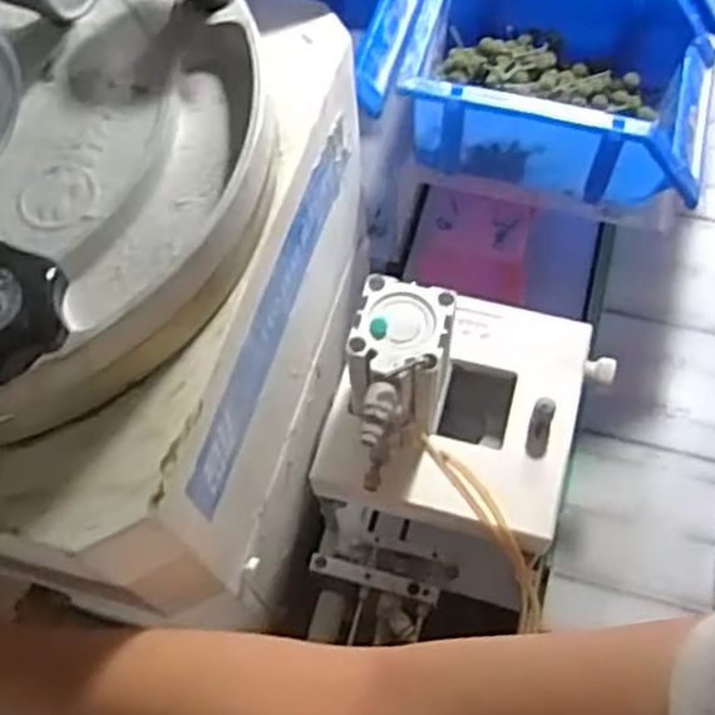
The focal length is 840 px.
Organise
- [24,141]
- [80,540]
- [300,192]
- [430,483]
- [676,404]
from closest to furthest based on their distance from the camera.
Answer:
[80,540]
[24,141]
[300,192]
[430,483]
[676,404]

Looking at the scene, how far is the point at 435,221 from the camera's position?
61.1 cm

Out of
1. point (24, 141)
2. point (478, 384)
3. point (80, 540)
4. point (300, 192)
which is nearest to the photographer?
point (80, 540)

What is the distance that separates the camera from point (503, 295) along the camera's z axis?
22.82 inches

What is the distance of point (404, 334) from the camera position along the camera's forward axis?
388 mm

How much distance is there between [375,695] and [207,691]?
0.06 meters

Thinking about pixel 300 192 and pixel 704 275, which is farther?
pixel 704 275

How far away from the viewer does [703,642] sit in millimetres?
220

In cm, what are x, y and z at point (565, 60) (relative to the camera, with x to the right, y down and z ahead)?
(13.1, -18.7, 52.6)

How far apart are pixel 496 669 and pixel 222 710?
0.10 meters

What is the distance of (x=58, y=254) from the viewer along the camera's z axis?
299 mm

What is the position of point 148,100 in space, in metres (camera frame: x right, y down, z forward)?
(-0.082, -0.101, 0.328)

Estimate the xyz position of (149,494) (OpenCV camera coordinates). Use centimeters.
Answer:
(-7.3, 4.8, 29.7)

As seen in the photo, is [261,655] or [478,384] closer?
[261,655]

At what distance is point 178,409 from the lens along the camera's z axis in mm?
311

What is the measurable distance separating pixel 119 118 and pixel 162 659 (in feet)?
0.68

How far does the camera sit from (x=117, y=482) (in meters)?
0.30

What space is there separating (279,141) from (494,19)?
230 mm

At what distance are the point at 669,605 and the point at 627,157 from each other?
263 mm

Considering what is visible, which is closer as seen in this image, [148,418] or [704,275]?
[148,418]

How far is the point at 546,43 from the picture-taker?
1.685ft

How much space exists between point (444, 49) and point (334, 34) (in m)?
0.15

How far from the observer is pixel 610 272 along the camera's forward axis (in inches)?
23.28
